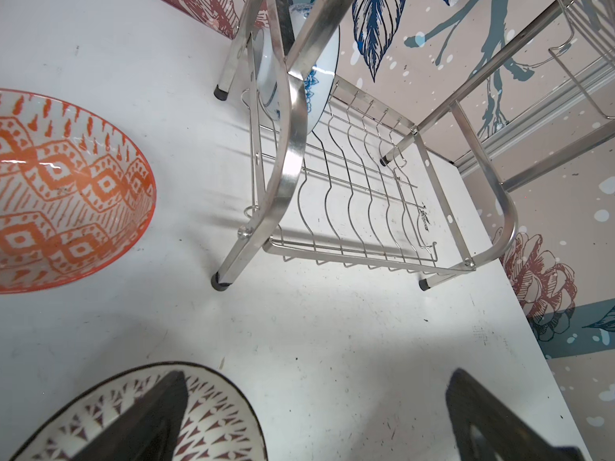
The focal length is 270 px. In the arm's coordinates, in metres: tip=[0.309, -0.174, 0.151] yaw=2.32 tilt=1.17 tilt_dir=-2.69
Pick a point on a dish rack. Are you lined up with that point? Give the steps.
Dish rack: at (365, 221)
Going straight down, the gripper lands at: (223, 403)
Gap right in the image ≈ 0.189 m
Gap up in the image ≈ 0.226 m
Image right, in the arm's axes = (cos(yaw), sin(yaw)) = (cos(2.32), sin(2.32)) = (-0.681, 0.732)
Image up, in the arm's axes = (-sin(yaw), cos(yaw)) = (-0.732, -0.681)
Move = gap right × image right + gap up × image up = 0.189 × (-0.681, 0.732) + 0.226 × (-0.732, -0.681) = (-0.294, -0.016) m
Target = tip + move = (0.309, -0.174) + (-0.294, -0.016) = (0.015, -0.190) m
Distance to move = √((-0.294)² + (-0.016)²) = 0.294 m
Lined up (within 0.02 m)? 0.294 ≥ 0.02, so no
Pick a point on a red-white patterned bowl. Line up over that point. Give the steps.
Red-white patterned bowl: at (45, 183)
Going straight down, the gripper lands at: (223, 403)
Gap right in the image ≈ -0.134 m
Gap up in the image ≈ 0.118 m
Image right, in the arm's axes = (cos(yaw), sin(yaw)) = (cos(2.32), sin(2.32)) = (-0.681, 0.732)
Image up, in the arm's axes = (-sin(yaw), cos(yaw)) = (-0.732, -0.681)
Move = gap right × image right + gap up × image up = -0.134 × (-0.681, 0.732) + 0.118 × (-0.732, -0.681) = (0.005, -0.178) m
Target = tip + move = (0.309, -0.174) + (0.005, -0.178) = (0.314, -0.352) m
Distance to move = √(0.005² + (-0.178)²) = 0.178 m
Already lined up (within 0.02 m)? 0.178 ≥ 0.02, so no
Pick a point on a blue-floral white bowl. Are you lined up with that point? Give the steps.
Blue-floral white bowl: at (318, 84)
Going straight down, the gripper lands at: (223, 403)
Gap right in the image ≈ 0.015 m
Gap up in the image ≈ 0.221 m
Image right, in the arm's axes = (cos(yaw), sin(yaw)) = (cos(2.32), sin(2.32)) = (-0.681, 0.732)
Image up, in the arm's axes = (-sin(yaw), cos(yaw)) = (-0.732, -0.681)
Move = gap right × image right + gap up × image up = 0.015 × (-0.681, 0.732) + 0.221 × (-0.732, -0.681) = (-0.172, -0.140) m
Target = tip + move = (0.309, -0.174) + (-0.172, -0.140) = (0.137, -0.314) m
Distance to move = √((-0.172)² + (-0.140)²) = 0.222 m
Lined up (within 0.02 m)? 0.222 ≥ 0.02, so no
